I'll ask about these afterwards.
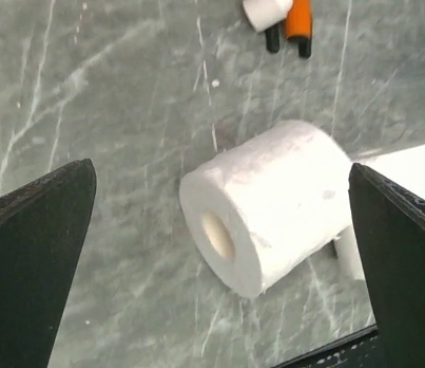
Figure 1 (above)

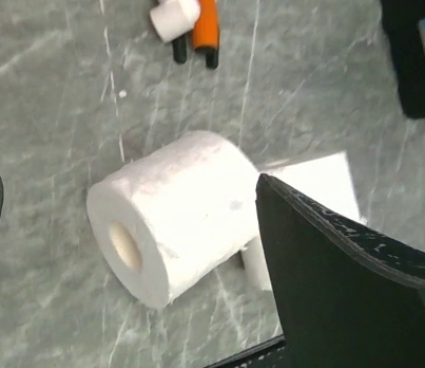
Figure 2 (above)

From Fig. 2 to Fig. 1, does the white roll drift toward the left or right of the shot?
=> right
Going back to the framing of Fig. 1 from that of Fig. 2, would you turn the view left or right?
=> left
